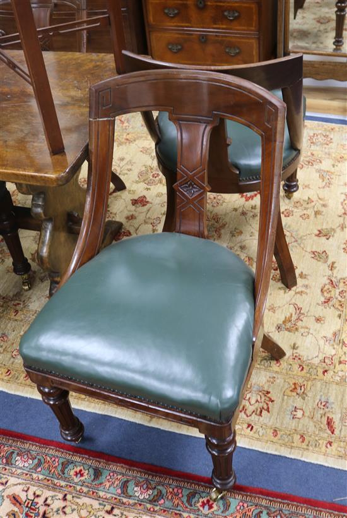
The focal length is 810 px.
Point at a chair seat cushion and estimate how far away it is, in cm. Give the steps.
Pixel: (152, 324)
Edges: (29, 328), (252, 322)
Size in pixels = √((252 − 29)² + (328 − 322)²) = 223 px
Real size ≈ 47.9 cm
Distance = focal length × real size ÷ size in pixels = 810 × 47.9 ÷ 223 = 174.0 cm
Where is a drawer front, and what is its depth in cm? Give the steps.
Pixel: (202, 48)
Edges: (151, 44), (258, 52)
Size in pixels = √((258 − 151)² + (52 − 44)²) = 107 px
Real size ≈ 46.9 cm
Distance = focal length × real size ÷ size in pixels = 810 × 46.9 ÷ 107 = 355.0 cm
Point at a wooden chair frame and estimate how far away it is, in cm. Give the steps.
Pixel: (188, 212)
Edges: (151, 411), (195, 73)
Size in pixels = √((195 − 151)² + (411 − 73)²) = 341 px
Real size ≈ 77.3 cm
Distance = focal length × real size ÷ size in pixels = 810 × 77.3 ÷ 341 = 183.6 cm
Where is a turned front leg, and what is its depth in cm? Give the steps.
Pixel: (222, 461)
Edges: (220, 439), (224, 490)
Size in pixels = √((224 − 220)² + (490 − 439)²) = 51 px
Real size ≈ 11.3 cm
Distance = focal length × real size ÷ size in pixels = 810 × 11.3 ÷ 51 = 179.5 cm
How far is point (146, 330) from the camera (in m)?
1.71
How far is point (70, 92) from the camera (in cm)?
225.0
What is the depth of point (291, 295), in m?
2.40
